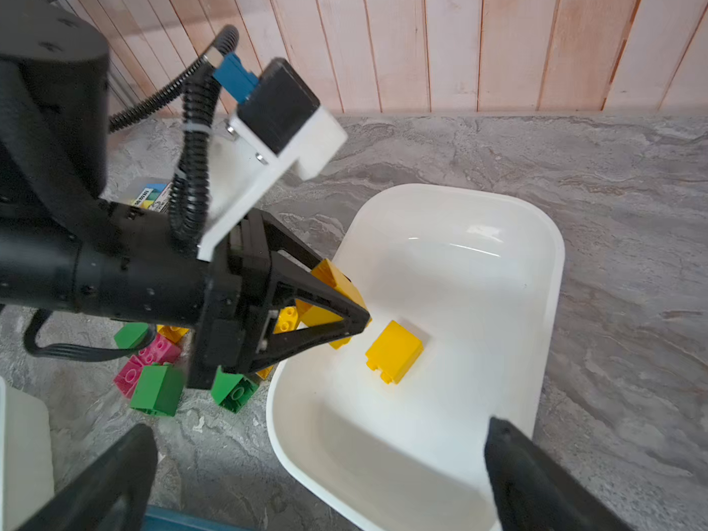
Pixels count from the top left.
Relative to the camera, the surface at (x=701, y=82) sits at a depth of 38.1 cm.
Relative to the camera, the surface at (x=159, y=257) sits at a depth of 14.9 cm.
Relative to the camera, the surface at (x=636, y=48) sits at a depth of 37.6 cm.
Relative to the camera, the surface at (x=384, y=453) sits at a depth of 27.1 cm.
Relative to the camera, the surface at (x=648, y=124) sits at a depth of 37.8 cm.
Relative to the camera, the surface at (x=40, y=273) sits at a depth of 12.9 cm.
